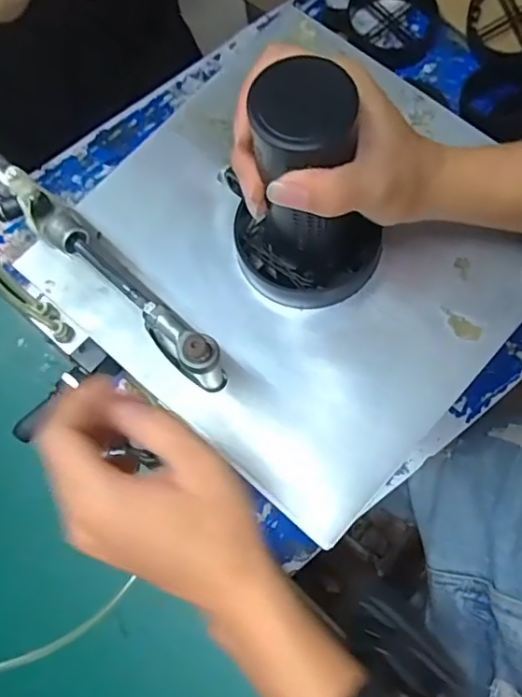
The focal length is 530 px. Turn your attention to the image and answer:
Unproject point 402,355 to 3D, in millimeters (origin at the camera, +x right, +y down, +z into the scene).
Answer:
(96, 6, 352)

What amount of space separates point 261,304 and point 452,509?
0.287 metres

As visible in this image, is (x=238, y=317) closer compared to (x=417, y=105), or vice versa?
(x=238, y=317)

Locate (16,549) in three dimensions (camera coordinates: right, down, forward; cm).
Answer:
(-23.7, 19.9, 51.8)

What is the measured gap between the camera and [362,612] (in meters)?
0.895

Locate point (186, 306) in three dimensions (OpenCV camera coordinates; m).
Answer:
(-0.050, -0.026, 0.384)

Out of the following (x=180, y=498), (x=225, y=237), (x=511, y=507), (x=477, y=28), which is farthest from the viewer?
(x=477, y=28)

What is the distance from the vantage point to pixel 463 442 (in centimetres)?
49.9

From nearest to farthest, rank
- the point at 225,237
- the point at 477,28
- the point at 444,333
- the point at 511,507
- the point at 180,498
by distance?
the point at 180,498, the point at 444,333, the point at 225,237, the point at 511,507, the point at 477,28

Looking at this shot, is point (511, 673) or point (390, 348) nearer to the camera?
point (390, 348)

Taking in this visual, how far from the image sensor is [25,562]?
20.21 inches

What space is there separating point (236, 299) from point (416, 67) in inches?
16.66

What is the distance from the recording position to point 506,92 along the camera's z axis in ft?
1.971

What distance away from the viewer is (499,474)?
1.535ft

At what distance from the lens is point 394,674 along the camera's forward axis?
2.632ft

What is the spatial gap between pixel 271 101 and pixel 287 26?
223 mm

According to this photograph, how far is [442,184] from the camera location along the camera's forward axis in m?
0.322

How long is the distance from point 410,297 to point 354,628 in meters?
0.738

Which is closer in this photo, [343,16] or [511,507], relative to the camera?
[511,507]

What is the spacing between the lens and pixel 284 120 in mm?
273

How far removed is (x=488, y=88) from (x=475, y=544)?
1.593ft

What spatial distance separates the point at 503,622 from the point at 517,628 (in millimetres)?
15

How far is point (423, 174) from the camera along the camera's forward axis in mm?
315
